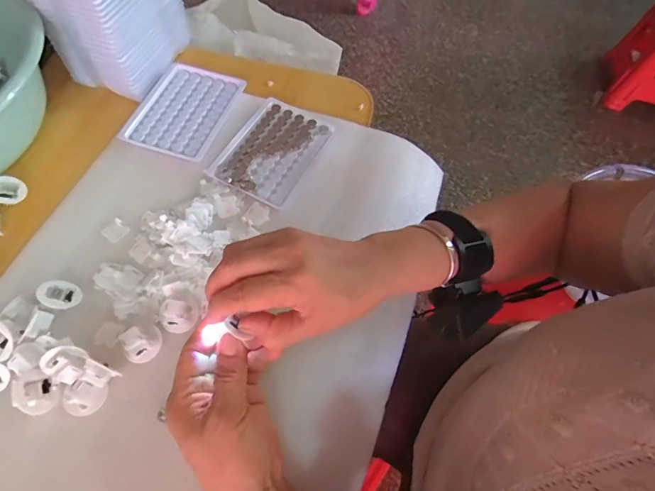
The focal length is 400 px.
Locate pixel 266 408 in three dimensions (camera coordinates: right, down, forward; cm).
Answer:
(-4.8, 12.7, 31.0)

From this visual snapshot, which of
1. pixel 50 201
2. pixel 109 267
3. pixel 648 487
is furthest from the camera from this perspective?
pixel 50 201

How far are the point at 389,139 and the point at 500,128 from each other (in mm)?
1225

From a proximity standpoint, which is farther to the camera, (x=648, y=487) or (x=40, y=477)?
(x=40, y=477)

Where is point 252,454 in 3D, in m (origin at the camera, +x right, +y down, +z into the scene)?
(-0.048, 0.136, 0.258)

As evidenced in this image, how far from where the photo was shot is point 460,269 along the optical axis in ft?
1.06

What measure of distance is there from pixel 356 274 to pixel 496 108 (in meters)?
1.54

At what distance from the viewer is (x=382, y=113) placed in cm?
148.4

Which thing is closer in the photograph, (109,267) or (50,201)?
(109,267)

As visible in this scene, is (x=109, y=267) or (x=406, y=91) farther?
(x=406, y=91)

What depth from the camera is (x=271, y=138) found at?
17.44 inches

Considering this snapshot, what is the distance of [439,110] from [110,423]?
4.875 ft

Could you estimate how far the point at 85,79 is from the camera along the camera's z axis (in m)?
0.48

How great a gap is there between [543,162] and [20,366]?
1579 millimetres

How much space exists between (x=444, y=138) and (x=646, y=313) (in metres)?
1.31

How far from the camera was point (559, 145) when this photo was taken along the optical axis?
1496mm

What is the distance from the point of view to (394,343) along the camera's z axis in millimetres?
378

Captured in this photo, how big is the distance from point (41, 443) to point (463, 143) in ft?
4.72

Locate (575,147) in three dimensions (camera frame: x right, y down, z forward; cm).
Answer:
(93.9, -36.9, 150.3)

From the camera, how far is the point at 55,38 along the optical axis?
1.440 feet

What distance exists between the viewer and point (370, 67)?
163.3cm

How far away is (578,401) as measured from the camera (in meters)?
0.23

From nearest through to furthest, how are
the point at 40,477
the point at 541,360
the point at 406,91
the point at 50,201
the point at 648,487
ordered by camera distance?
the point at 648,487 → the point at 541,360 → the point at 40,477 → the point at 50,201 → the point at 406,91
